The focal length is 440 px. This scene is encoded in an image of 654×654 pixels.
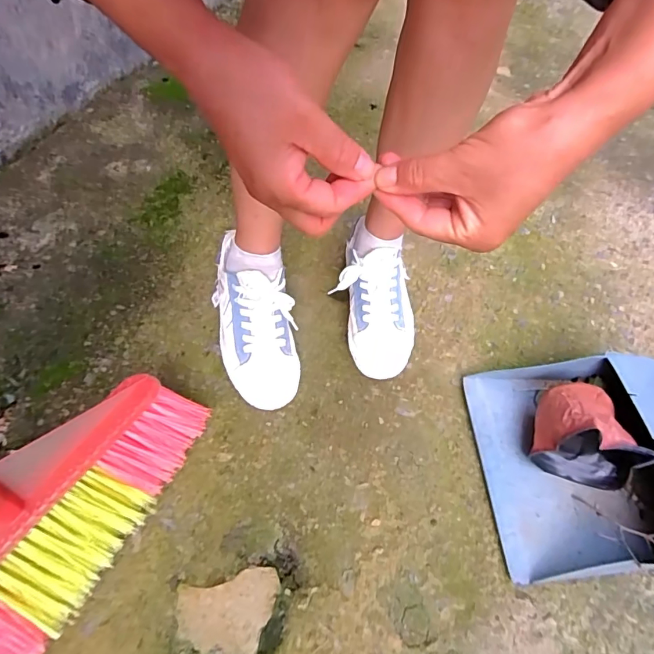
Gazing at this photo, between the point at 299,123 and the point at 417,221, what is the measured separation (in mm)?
88

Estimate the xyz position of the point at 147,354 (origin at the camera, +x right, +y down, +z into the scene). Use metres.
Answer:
(-0.237, 0.035, 0.596)

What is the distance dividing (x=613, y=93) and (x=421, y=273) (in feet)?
1.723

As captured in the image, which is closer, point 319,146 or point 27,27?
point 319,146

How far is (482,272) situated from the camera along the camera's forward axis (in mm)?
727

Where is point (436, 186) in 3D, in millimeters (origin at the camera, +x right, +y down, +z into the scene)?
(62, -79, 242)

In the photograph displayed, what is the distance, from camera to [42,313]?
596mm

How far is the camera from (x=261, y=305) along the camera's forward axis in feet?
1.847

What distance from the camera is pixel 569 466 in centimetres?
53.5

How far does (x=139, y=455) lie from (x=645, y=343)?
2.367ft

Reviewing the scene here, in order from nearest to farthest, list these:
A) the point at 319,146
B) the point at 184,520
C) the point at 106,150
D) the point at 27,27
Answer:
the point at 319,146 → the point at 184,520 → the point at 27,27 → the point at 106,150

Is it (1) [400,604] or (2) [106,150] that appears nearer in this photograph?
(1) [400,604]

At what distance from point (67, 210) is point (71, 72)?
0.272 metres

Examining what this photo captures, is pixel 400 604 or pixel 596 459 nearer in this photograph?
pixel 400 604

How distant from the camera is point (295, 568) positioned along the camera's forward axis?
483 millimetres

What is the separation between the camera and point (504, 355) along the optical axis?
0.639 m

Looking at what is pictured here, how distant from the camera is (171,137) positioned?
0.814 metres

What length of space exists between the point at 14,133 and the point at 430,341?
72.2 cm

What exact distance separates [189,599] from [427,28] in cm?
59.2

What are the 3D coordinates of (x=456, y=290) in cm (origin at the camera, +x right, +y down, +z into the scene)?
(20.9, -6.0, 70.2)

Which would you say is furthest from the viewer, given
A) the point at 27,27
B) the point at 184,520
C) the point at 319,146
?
the point at 27,27

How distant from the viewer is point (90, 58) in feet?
2.571

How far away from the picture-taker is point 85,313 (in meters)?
0.610
